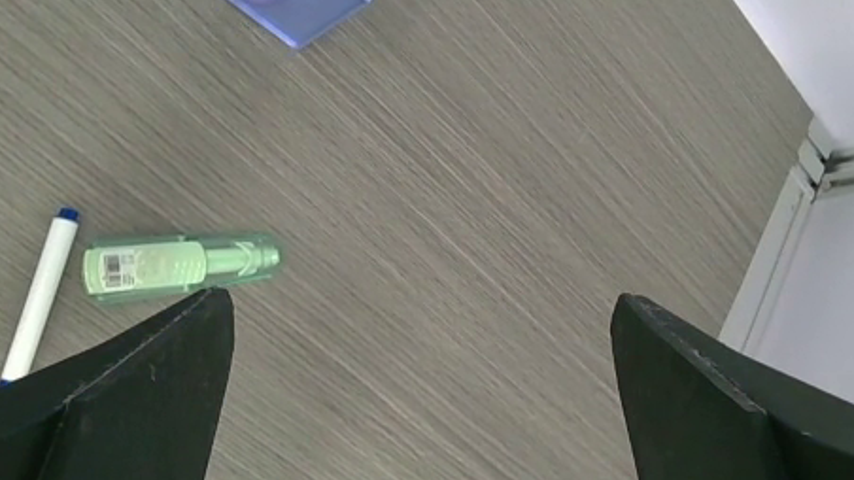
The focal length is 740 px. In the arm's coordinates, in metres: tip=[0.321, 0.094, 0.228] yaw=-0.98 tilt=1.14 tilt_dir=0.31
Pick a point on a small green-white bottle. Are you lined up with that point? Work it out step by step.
Small green-white bottle: pixel (163, 265)
Spot straight below the gripper: (174, 334)
Gap right in the picture ≈ -0.010 m
Gap up in the picture ≈ 0.028 m
Picture right, in the arm's axes = (cos(yaw), sin(yaw)) = (cos(-0.98), sin(-0.98)) = (0.557, -0.830)
Picture up, in the arm's axes = (-sin(yaw), cos(yaw)) = (0.830, 0.557)
Move = gap right × picture right + gap up × picture up = -0.010 × (0.557, -0.830) + 0.028 × (0.830, 0.557) = (0.018, 0.024) m
Goal = tip + move = (0.321, 0.094) + (0.018, 0.024) = (0.339, 0.118) m
Length of the move = √(0.018² + 0.024²) = 0.030 m
Lined up (within 0.02 m)? 0.030 ≥ 0.02, so no
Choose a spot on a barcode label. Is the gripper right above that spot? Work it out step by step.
Barcode label: pixel (121, 261)
Spot straight below the gripper: (174, 334)
Gap right in the picture ≈ -0.027 m
Gap up in the picture ≈ 0.029 m
Picture right, in the arm's axes = (cos(yaw), sin(yaw)) = (cos(-0.98), sin(-0.98)) = (0.557, -0.830)
Picture up, in the arm's axes = (-sin(yaw), cos(yaw)) = (0.830, 0.557)
Move = gap right × picture right + gap up × picture up = -0.027 × (0.557, -0.830) + 0.029 × (0.830, 0.557) = (0.009, 0.039) m
Goal = tip + move = (0.321, 0.094) + (0.009, 0.039) = (0.330, 0.133) m
Length of the move = √(0.009² + 0.039²) = 0.040 m
Lined up (within 0.02 m)? 0.040 ≥ 0.02, so no
